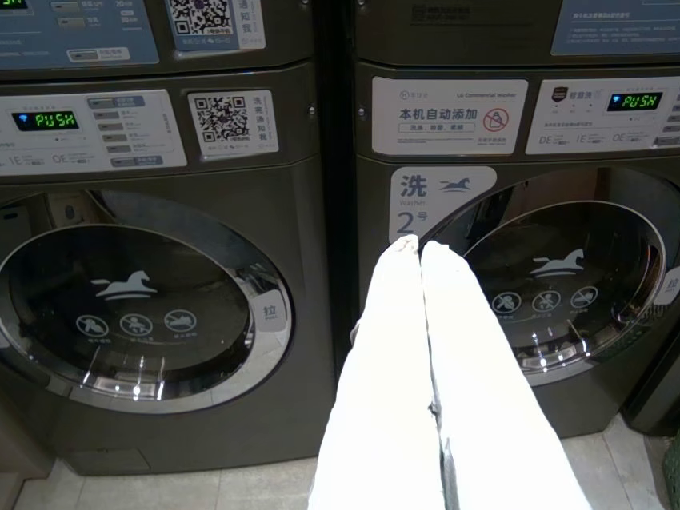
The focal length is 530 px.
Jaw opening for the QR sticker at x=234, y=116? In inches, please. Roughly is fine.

about 4 in

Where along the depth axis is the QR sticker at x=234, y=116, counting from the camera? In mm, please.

about 664 mm

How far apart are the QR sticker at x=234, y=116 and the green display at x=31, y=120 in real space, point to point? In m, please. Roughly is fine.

about 0.24 m

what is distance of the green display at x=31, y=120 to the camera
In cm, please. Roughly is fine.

about 63 cm

